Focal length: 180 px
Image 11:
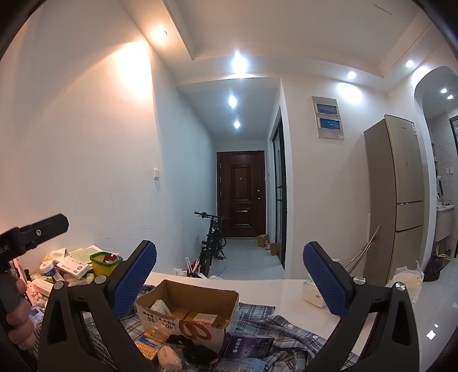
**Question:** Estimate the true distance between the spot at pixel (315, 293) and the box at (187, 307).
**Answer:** 0.36 m

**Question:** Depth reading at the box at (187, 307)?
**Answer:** 0.39 m

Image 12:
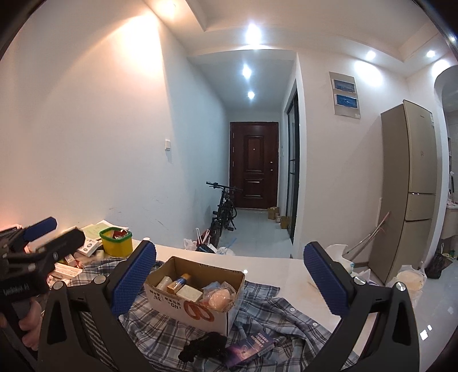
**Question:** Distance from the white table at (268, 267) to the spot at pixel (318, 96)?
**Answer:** 1.63 m

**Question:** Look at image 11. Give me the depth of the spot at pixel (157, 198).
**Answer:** 1.54 m

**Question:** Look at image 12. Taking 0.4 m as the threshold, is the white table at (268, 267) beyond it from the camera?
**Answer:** yep

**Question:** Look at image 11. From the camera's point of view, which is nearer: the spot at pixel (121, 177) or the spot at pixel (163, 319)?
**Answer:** the spot at pixel (163, 319)

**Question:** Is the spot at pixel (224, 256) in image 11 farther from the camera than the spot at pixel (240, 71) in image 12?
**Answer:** yep

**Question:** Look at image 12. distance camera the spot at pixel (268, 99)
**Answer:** 3.11 m

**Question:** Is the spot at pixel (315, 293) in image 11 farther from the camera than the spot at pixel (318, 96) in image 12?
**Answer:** nope

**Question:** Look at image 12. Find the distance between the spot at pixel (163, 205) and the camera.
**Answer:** 1.49 m

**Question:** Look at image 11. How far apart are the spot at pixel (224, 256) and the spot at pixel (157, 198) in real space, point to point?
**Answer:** 1.72 m

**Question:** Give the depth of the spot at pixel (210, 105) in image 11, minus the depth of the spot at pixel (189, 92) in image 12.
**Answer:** 0.68 m

